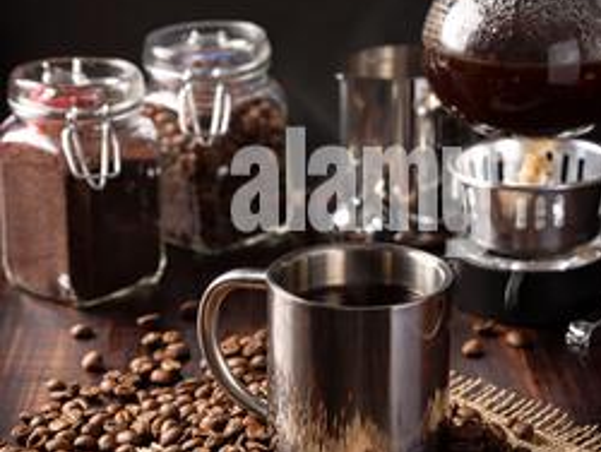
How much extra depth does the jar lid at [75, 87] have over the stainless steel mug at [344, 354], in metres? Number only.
0.19

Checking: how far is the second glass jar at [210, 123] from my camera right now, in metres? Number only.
1.43

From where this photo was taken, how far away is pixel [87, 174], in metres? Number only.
1.35

